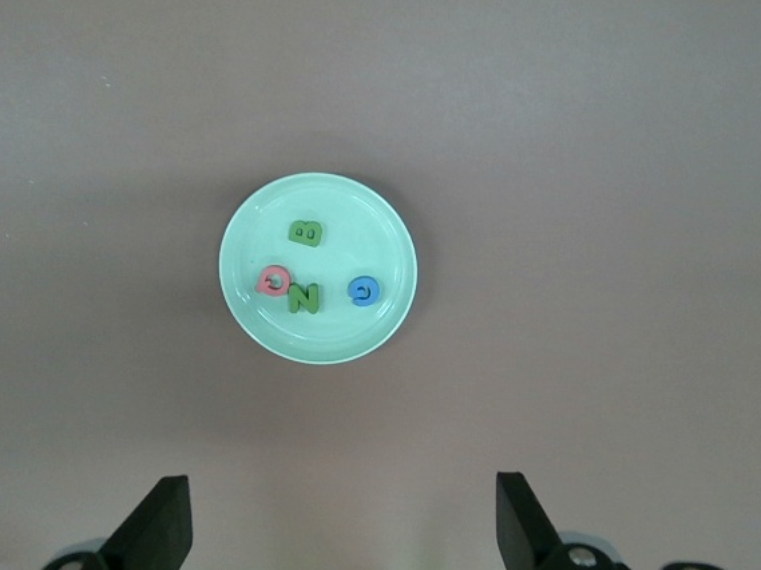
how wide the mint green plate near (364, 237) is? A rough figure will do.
197 millimetres

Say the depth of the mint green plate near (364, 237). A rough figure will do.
528 millimetres

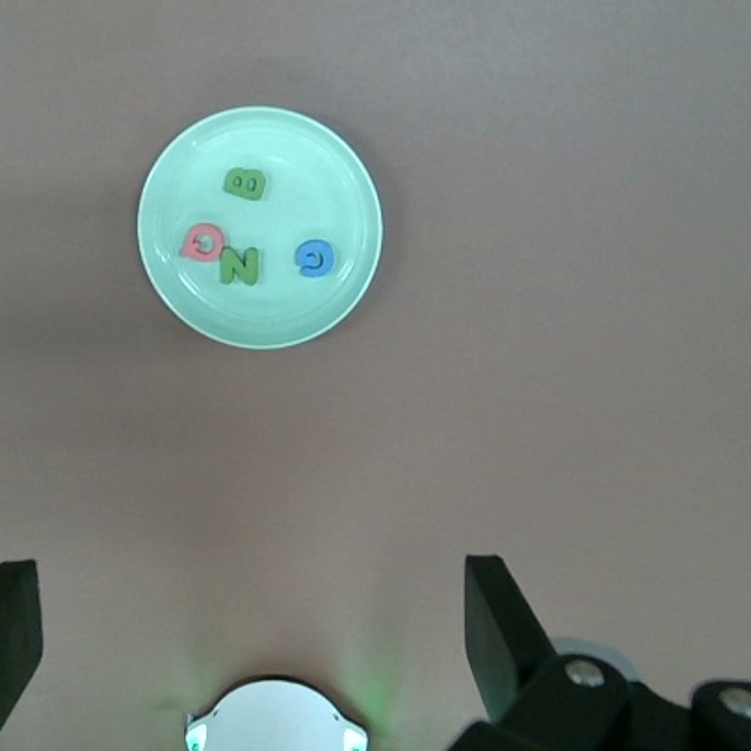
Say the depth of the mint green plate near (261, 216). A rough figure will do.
602 millimetres

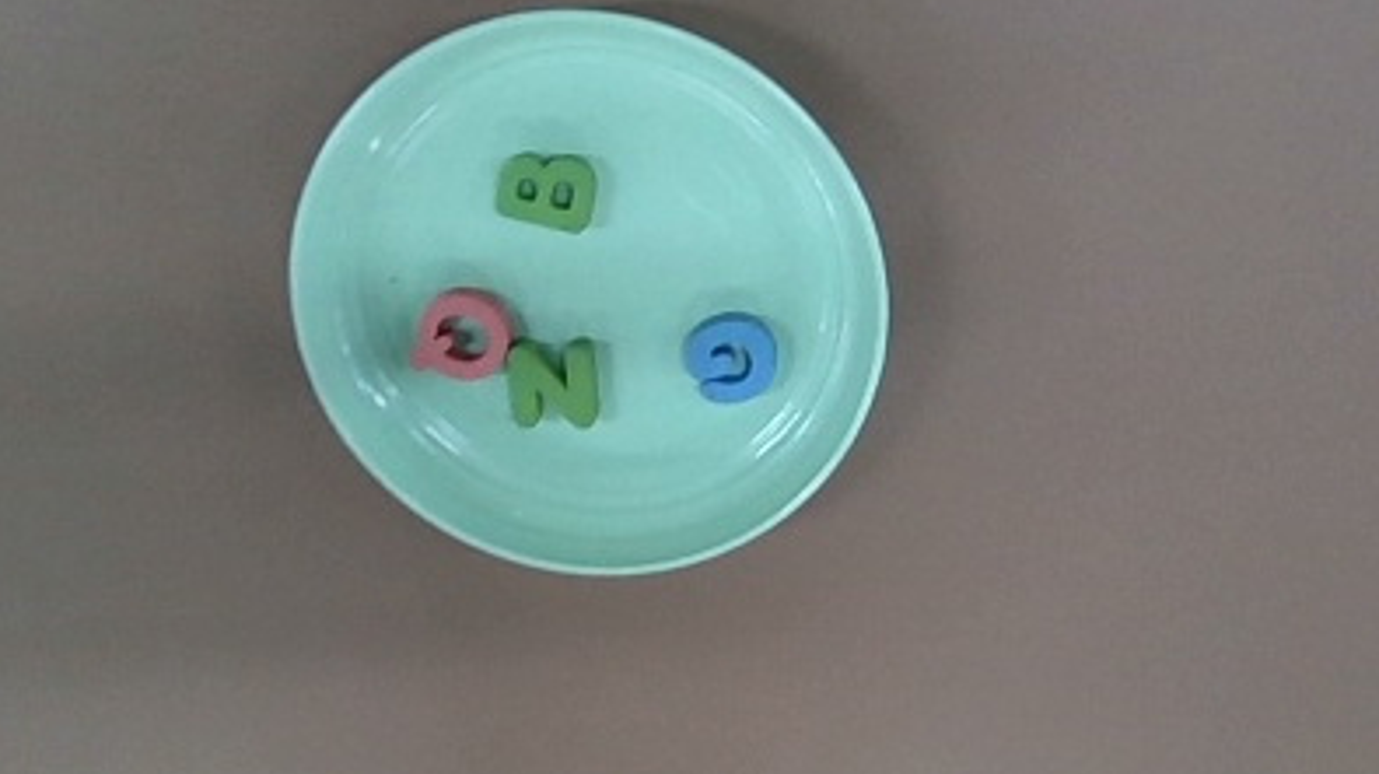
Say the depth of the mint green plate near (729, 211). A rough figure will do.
453 millimetres

